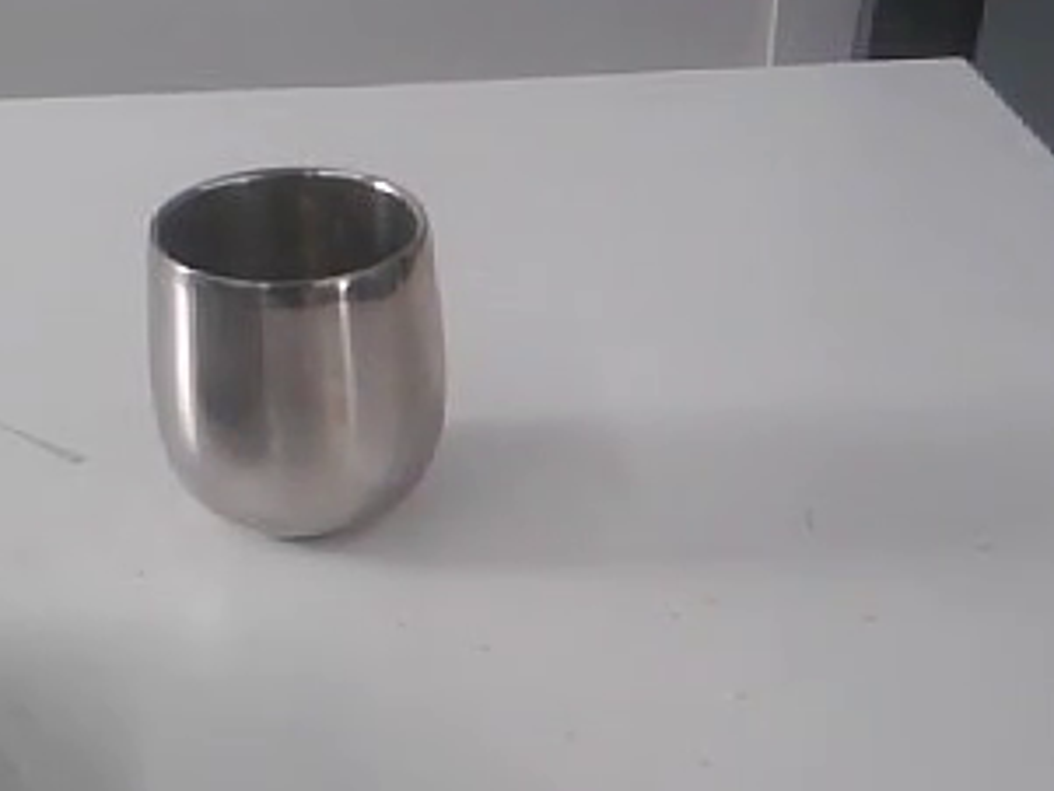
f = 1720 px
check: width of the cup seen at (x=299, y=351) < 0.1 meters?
yes
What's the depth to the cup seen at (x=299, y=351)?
397 millimeters
